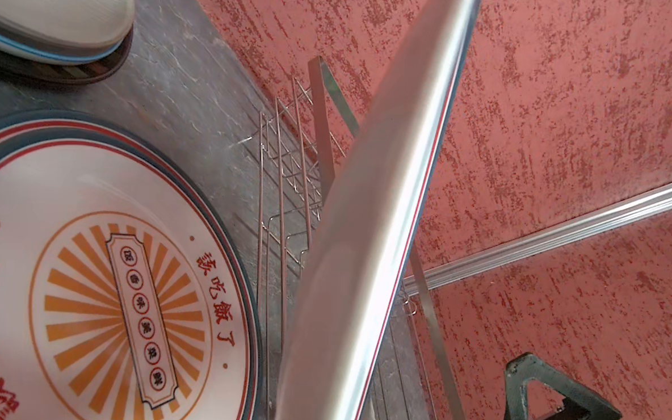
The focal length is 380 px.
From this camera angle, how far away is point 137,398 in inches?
6.43

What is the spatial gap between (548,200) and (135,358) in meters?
0.888

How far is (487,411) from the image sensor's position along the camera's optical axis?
812mm

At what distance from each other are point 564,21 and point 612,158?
12.89 inches

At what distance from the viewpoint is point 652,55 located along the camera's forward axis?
669mm

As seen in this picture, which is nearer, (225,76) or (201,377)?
(201,377)

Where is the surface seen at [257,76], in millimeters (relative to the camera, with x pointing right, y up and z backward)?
(-125, 187, -592)

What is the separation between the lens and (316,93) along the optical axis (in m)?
0.389

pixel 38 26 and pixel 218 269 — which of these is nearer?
pixel 38 26

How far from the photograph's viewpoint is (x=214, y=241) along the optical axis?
10.44 inches

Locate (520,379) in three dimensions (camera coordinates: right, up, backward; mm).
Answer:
(101, -90, -228)

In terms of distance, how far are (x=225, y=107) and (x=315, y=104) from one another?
124mm

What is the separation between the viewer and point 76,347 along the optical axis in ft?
0.473

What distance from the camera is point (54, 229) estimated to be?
15.8cm

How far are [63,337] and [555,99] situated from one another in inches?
29.31

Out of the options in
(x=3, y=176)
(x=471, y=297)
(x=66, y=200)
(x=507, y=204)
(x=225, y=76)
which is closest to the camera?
(x=3, y=176)

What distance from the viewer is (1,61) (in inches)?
6.67

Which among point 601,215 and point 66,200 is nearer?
point 66,200

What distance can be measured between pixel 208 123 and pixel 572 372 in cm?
80.4

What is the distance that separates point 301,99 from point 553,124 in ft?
1.406

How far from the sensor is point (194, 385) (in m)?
0.203

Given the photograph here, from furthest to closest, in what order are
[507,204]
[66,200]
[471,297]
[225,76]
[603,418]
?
[471,297], [507,204], [225,76], [603,418], [66,200]

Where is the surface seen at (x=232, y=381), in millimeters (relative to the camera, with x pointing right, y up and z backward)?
(-67, -103, -229)
